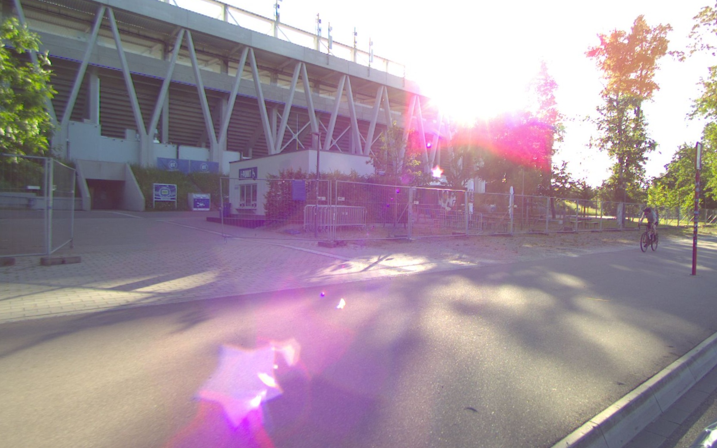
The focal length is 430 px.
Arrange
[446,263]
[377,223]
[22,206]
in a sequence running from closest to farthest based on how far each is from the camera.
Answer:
1. [446,263]
2. [377,223]
3. [22,206]

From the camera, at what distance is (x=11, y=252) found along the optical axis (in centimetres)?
984

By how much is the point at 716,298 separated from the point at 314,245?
9461mm

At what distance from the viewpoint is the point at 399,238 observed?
15.5 metres

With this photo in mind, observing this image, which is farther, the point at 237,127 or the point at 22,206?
the point at 237,127

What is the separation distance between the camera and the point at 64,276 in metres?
7.29

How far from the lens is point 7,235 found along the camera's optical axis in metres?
14.5

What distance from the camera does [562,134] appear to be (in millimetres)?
43550

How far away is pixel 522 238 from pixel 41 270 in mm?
16059

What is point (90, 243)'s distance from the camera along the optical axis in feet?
42.1

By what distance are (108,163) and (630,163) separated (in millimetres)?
52580

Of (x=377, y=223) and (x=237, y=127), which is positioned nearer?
(x=377, y=223)

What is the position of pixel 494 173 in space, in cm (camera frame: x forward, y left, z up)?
(4305, -1390, 498)

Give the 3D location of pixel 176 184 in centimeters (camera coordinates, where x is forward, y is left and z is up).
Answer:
(4481, 1872, 386)

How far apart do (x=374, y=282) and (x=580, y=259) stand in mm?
7393

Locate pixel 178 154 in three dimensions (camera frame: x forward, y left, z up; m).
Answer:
(52.29, 21.64, 8.09)

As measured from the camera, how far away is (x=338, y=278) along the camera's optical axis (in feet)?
25.9

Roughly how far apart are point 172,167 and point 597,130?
46659mm

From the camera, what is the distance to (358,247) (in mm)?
13023

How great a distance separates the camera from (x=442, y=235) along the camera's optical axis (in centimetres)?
1845

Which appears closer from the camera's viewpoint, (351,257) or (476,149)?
(351,257)

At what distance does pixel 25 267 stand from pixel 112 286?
267cm

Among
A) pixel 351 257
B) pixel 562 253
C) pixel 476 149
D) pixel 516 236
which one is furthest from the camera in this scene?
pixel 476 149
